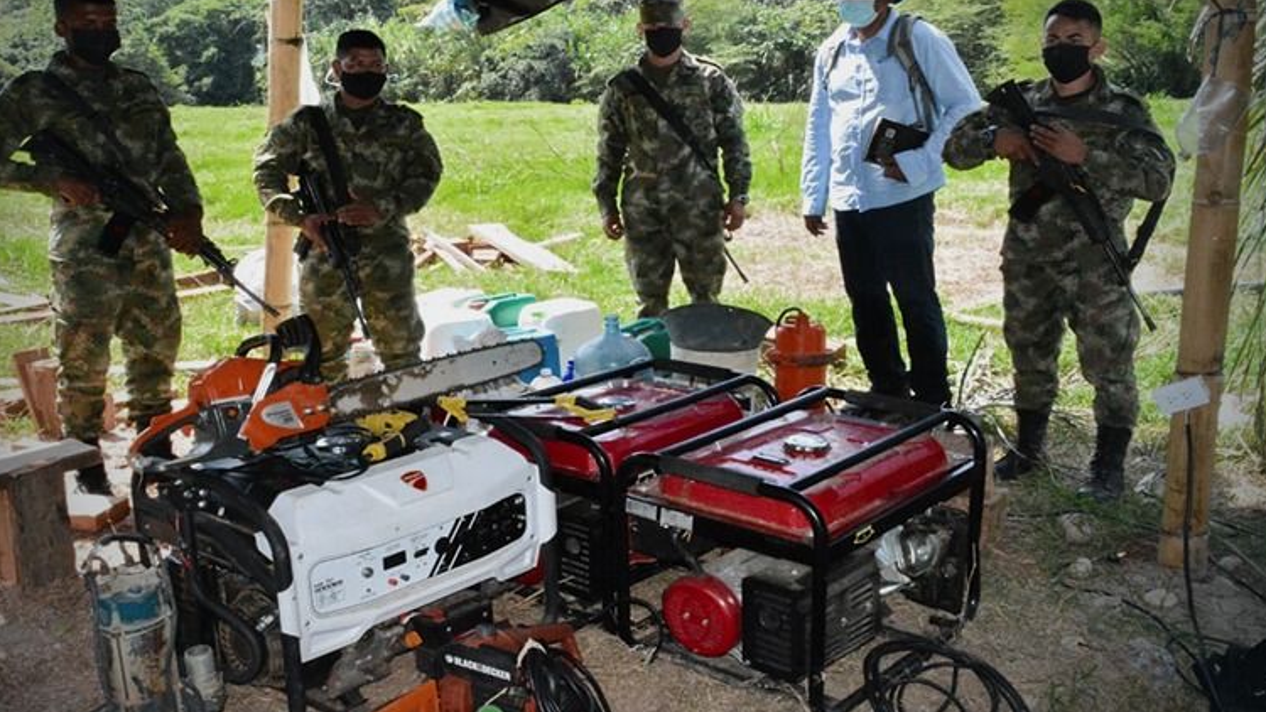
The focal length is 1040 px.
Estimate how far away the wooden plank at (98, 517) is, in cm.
484.8
